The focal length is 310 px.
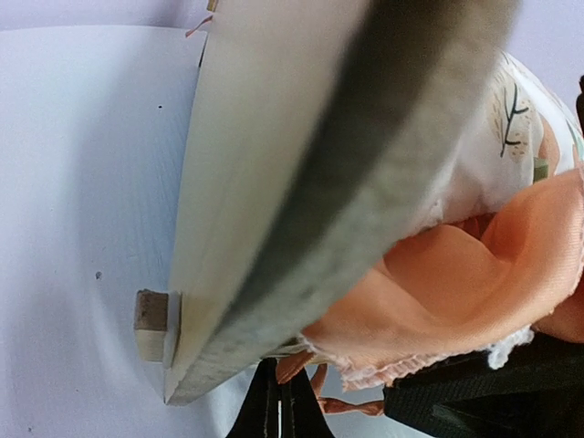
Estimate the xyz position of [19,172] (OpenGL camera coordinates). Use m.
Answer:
(-0.182, 0.029, -0.159)

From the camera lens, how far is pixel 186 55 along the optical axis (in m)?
0.330

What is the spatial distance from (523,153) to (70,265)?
221 millimetres

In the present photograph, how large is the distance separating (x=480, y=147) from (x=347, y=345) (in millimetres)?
81

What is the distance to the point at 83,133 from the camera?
0.201 meters

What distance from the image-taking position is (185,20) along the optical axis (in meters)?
0.389

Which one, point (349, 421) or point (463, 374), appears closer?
point (463, 374)

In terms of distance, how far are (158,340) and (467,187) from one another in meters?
0.100

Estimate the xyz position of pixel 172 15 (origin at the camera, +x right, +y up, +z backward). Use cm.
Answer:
(-16.3, 29.1, -37.4)

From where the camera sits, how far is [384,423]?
147 millimetres

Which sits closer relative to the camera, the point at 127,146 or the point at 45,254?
the point at 45,254

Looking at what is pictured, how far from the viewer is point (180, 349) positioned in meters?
0.062

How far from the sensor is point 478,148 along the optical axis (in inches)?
3.37

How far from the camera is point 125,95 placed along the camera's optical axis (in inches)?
9.64

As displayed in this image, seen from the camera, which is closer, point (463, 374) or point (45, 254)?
point (463, 374)

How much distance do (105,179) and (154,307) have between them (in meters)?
0.156

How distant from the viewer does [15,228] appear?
0.137 metres

